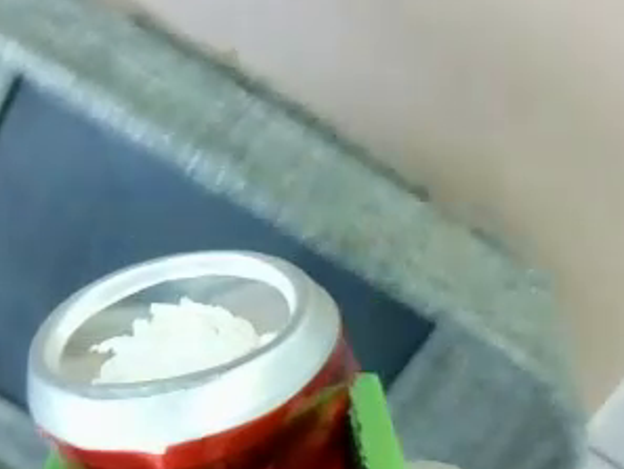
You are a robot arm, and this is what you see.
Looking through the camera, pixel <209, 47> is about 290 mm away.
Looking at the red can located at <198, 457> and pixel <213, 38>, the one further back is pixel <213, 38>.
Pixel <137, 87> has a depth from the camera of 218 mm.
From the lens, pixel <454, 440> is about 301 mm away.
